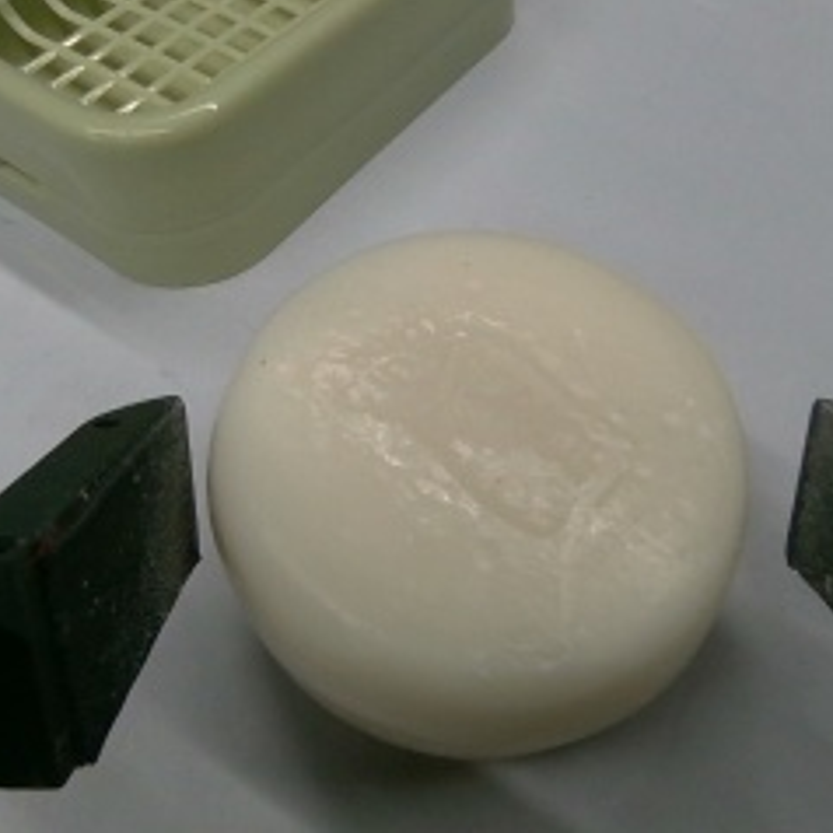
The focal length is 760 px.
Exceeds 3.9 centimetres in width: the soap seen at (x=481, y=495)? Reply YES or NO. YES
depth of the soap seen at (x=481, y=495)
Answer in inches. about 3.3 inches
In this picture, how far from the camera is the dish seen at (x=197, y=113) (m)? about 0.121 metres
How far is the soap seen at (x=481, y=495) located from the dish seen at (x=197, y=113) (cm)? about 8.1 centimetres
